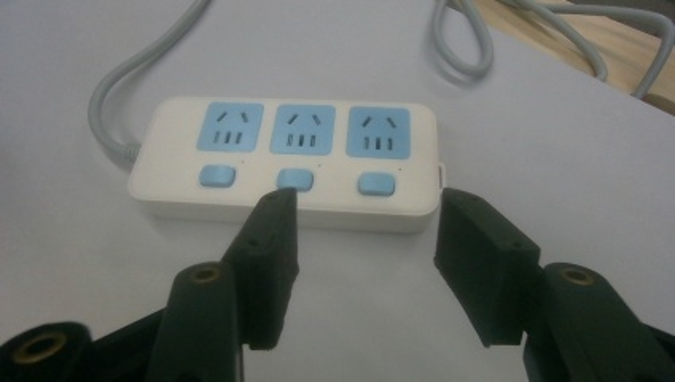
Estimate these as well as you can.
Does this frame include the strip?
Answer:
Yes.
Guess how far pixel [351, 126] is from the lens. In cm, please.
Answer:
Around 19.5cm.
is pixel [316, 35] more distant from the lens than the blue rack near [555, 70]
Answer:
I can't answer that: there isn't a blue rack in the photo.
